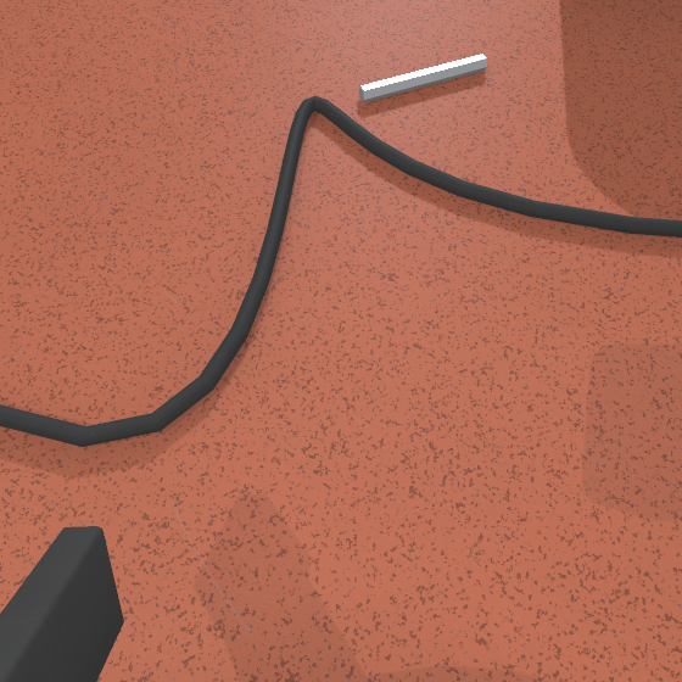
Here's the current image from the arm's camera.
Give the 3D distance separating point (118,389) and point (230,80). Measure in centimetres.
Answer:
~12.6 cm
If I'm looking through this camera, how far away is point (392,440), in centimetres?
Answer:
~13.7 cm
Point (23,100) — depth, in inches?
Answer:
~7.7 in
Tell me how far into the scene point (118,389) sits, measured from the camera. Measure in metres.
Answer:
~0.143 m
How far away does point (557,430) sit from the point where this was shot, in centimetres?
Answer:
~13.9 cm
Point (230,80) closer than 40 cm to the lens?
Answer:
Yes
